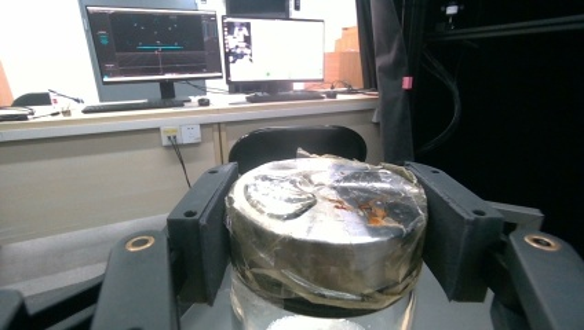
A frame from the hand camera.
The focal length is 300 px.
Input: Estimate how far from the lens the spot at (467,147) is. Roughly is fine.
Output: Approximately 5 feet.
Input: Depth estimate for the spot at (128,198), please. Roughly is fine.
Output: Approximately 5 feet.
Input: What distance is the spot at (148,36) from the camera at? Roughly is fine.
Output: Approximately 5 feet.
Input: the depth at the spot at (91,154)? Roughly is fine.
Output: Approximately 4 feet.
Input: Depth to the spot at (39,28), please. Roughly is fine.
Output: Approximately 10 feet.
